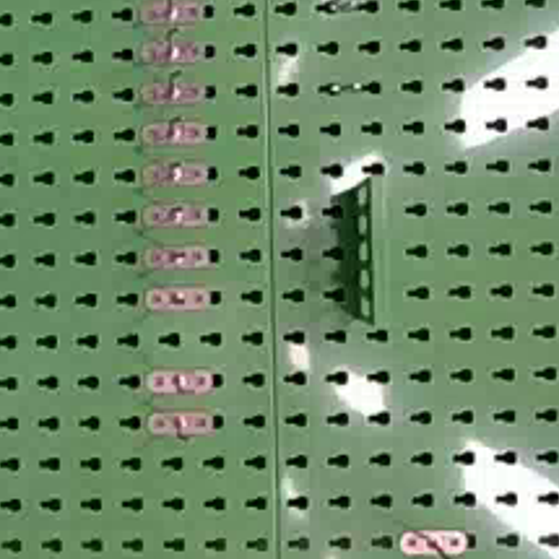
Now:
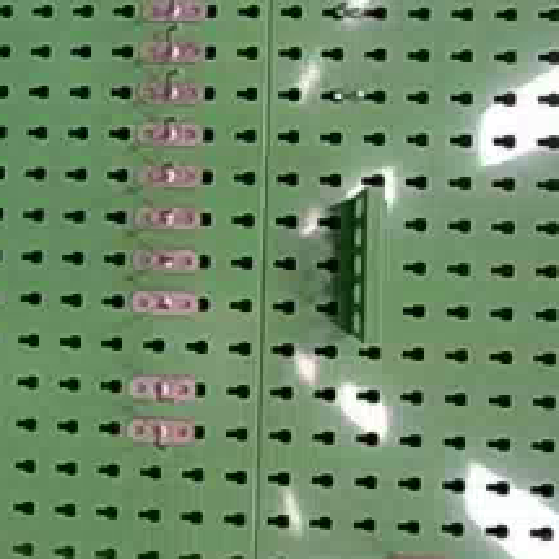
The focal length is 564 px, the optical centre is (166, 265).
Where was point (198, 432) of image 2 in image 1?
[217, 422]
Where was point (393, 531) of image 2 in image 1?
[408, 505]
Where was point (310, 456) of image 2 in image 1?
[325, 438]
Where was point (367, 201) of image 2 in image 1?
[370, 190]
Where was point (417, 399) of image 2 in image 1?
[425, 377]
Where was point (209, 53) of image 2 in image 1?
[208, 52]
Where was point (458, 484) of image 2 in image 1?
[468, 456]
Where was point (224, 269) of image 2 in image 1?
[234, 262]
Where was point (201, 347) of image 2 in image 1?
[215, 339]
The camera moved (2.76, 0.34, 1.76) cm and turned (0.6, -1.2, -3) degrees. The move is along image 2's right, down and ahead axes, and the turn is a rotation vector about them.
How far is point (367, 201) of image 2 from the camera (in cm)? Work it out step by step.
Same point in image 1: (370, 190)
Lens distortion: small
With the camera's turn undone = (370, 190) rotated by (-0.6, 1.2, 3) degrees = (387, 207)
Disparity in x = 387 - 367 = 20 px
Pixels from centre = 387 - 166 = 221 px
Depth = (focal length * move right - pixels from centre * move ahead) / disparity = (564 * 2.76 - 221 * 1.76) / 20 = (1556.64 - 388.96) / 20 = 1167.68 / 20 = 58.4 cm
